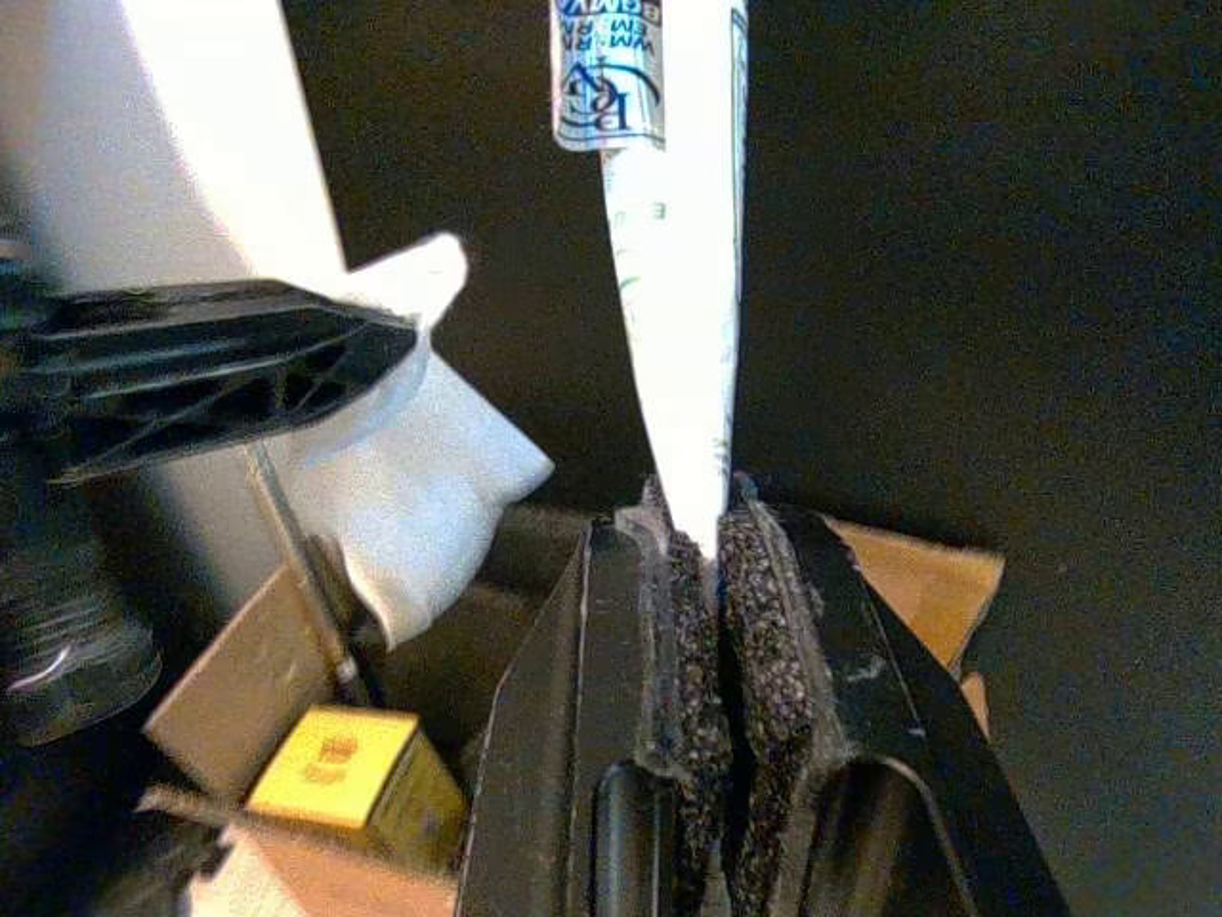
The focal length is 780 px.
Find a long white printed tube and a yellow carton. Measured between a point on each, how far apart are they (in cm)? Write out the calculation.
Long white printed tube: pixel (676, 195), depth ~ 9.0 cm
Yellow carton: pixel (358, 774), depth ~ 53.0 cm
Difference in the image plane ~ 30.6 cm
Depth difference = 53.0 - 9.0 = 44.0 cm
Total distance = sqrt(difference in the image plane**2 + depth difference**2) = sqrt(30.6**2 + 44.0**2) = 53.6 cm
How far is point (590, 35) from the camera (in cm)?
9.0
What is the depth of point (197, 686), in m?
0.523
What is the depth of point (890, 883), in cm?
5.9
